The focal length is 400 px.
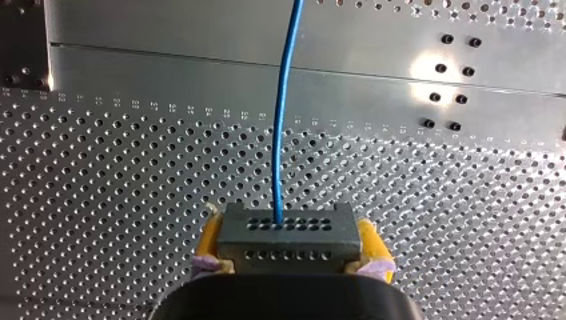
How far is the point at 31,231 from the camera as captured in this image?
1.600 feet

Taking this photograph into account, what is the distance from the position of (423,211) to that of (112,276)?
15.51 inches

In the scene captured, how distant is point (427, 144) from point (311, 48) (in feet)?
0.562

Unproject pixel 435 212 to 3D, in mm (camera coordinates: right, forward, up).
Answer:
(182, 486, -50)

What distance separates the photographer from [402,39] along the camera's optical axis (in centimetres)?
42.3

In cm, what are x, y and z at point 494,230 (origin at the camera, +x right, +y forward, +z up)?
(25.7, 49.4, -7.2)

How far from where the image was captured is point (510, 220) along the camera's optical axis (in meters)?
0.491

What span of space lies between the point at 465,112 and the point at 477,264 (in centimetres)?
19.7

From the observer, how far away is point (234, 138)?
454 mm

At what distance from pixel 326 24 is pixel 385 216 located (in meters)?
0.234

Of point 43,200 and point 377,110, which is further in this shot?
point 43,200

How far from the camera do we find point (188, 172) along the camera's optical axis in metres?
0.466

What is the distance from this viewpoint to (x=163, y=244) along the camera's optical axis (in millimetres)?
495

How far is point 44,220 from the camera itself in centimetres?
48.3

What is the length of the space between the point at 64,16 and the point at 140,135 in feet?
0.459

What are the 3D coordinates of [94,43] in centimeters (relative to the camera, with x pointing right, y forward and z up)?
(-19.9, 42.2, 13.4)

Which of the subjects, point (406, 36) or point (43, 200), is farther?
point (43, 200)

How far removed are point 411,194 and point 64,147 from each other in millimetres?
404

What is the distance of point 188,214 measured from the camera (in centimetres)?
48.6

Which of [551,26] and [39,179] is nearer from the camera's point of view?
[551,26]

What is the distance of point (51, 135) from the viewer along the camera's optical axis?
45.1cm
